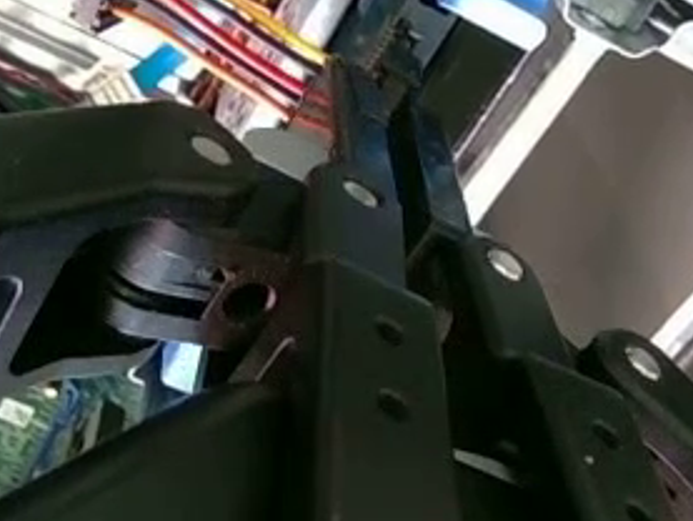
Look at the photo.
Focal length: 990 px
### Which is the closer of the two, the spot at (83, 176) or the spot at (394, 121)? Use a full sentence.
Between the spot at (83, 176) and the spot at (394, 121), the lens is nearest to the spot at (83, 176).

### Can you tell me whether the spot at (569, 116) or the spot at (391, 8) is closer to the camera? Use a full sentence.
Of the two, the spot at (569, 116) and the spot at (391, 8), the one nearest the camera is the spot at (391, 8).

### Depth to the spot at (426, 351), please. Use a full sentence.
The spot at (426, 351) has a depth from the camera of 94 mm.

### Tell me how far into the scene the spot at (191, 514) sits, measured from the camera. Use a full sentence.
Judging by eye, the spot at (191, 514) is 75 mm from the camera.

